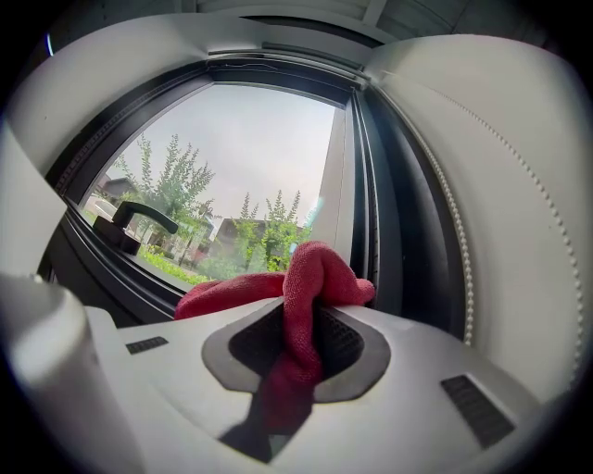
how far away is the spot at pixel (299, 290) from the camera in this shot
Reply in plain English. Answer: The camera is 91 mm from the spot at pixel (299, 290).
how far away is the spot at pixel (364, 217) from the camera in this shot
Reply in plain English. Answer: The camera is 158 mm from the spot at pixel (364, 217).
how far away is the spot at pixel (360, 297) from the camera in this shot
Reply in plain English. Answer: The camera is 96 mm from the spot at pixel (360, 297).
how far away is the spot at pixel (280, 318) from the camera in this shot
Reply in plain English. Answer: The camera is 84 mm from the spot at pixel (280, 318).
